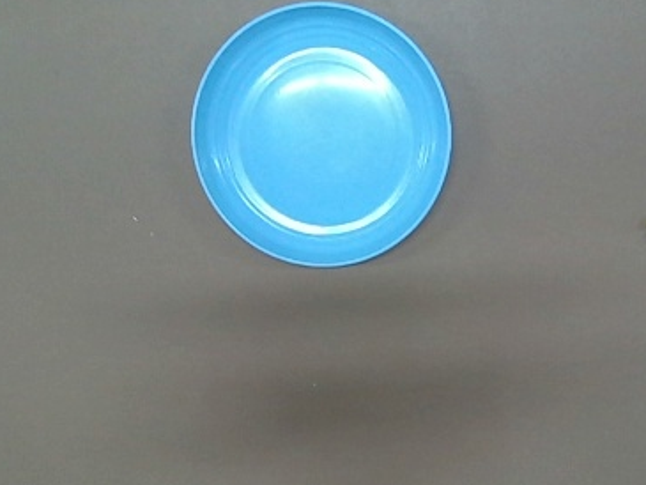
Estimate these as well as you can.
straight-line distance point (522,466) to the blue plate at pixel (321,135) (cm): 33.5
depth reading for point (445,462) (cm): 58.8
viewer distance to the blue plate at pixel (321,135) (cm): 54.6
camera range to point (307,484) (cm): 60.2
point (307,484) → point (579,184) length (cm): 34.8
distance from point (188,296) to point (96,271) (cm): 7.8
